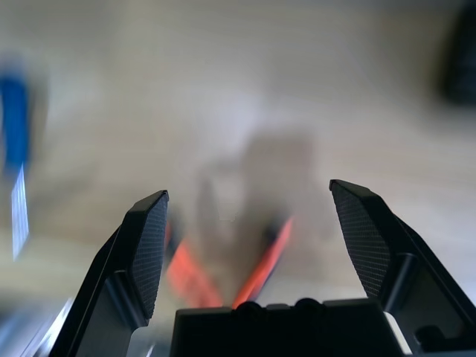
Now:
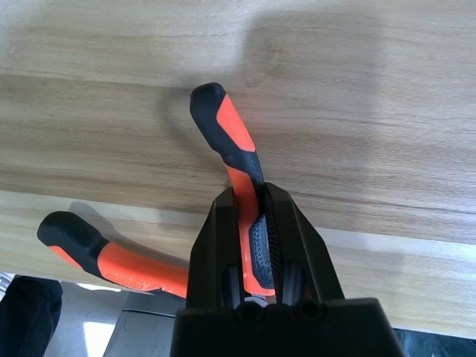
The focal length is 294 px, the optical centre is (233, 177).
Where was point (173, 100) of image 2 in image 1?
[212, 218]
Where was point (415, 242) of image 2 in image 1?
hidden
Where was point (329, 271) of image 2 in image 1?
on the gripper
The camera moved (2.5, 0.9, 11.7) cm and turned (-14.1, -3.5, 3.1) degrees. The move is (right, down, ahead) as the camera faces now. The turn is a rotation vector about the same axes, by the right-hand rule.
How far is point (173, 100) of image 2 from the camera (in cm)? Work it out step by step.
Same point in image 1: (212, 218)
Lens distortion: small
Without the rotation = (212, 218) rotated by (14.1, 3.5, -3.1) degrees = (230, 146)
Parallax in x = 230 − 173 = 57 px
Pixels from centre = 230 − 233 = -3 px
Depth = (focal length × move right − pixels from centre × move ahead) / parallax = (294 × 2.5 − (-3) × 11.7) / 57 = (735 − (-35.1)) / 57 = 770.1 / 57 = 13.5 cm
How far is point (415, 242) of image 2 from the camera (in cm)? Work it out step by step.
Same point in image 1: hidden, so can't triangulate
Depth ≈ 15.2 cm
